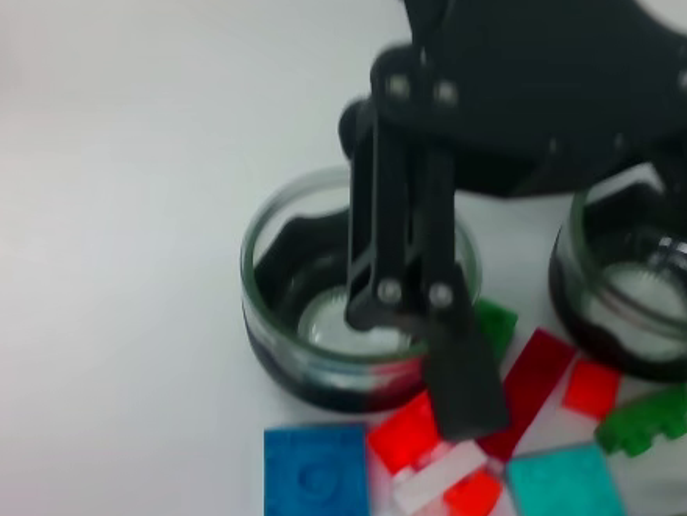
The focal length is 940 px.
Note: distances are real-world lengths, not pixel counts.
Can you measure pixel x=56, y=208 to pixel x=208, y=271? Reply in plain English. That's roughly 6.3 cm.
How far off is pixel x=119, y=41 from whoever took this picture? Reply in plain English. 40.8 cm or so.
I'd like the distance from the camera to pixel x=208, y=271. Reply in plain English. Somewhere near 34.2 cm.
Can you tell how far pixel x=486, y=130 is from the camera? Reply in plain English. 19.2 cm from the camera.
